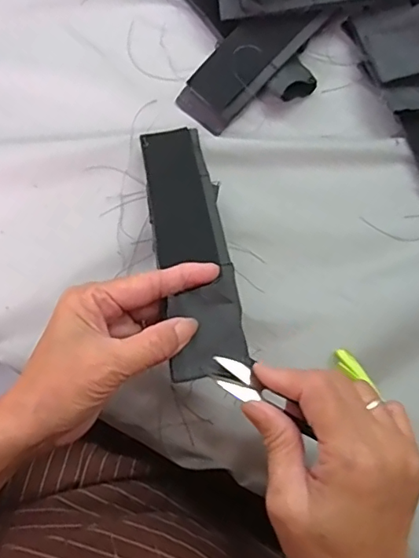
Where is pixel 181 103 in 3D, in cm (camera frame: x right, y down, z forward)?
(-2.3, -14.0, 40.5)

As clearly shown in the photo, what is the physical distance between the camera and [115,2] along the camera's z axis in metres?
0.421

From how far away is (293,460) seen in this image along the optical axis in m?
0.265

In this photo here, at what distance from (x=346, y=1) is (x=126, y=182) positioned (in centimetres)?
22.0

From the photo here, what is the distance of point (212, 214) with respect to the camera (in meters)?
0.347

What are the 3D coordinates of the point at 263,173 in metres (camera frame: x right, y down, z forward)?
(0.042, -0.082, 0.399)

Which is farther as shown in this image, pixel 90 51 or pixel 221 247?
pixel 90 51

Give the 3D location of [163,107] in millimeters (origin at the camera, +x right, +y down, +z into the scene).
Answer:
(-37, -137, 403)

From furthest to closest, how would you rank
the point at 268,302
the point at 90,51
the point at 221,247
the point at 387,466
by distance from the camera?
the point at 90,51 → the point at 268,302 → the point at 221,247 → the point at 387,466

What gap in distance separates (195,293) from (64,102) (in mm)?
206

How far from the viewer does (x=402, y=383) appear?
36.5 cm

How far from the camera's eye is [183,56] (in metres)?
0.414

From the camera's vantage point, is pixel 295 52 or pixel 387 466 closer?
pixel 387 466

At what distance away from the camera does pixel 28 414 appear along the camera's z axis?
267mm

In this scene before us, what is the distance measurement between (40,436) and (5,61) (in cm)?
30.1

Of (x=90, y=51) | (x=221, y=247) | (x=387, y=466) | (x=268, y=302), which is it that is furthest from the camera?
(x=90, y=51)

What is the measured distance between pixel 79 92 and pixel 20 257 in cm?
14.0

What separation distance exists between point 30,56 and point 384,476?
1.277ft

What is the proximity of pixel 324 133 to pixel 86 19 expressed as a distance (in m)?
0.216

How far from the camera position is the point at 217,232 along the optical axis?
338mm

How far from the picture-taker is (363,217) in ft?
1.306

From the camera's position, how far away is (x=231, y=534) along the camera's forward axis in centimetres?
38.6
